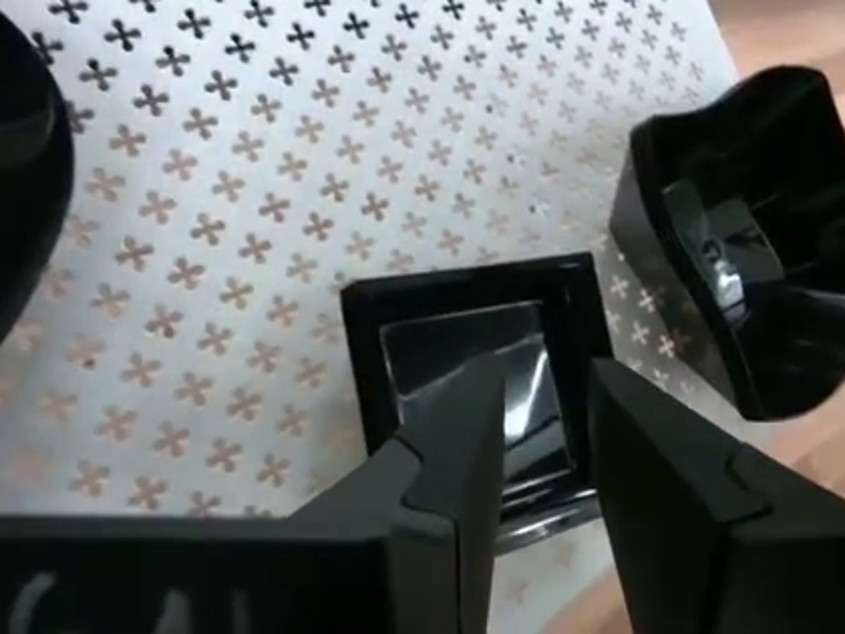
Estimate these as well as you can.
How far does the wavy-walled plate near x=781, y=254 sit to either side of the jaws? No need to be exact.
9cm to the right
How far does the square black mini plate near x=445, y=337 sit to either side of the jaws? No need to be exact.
2cm to the left
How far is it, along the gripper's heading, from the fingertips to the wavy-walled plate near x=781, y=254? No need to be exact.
around 12cm
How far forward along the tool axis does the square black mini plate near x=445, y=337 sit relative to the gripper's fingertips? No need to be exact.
around 3cm
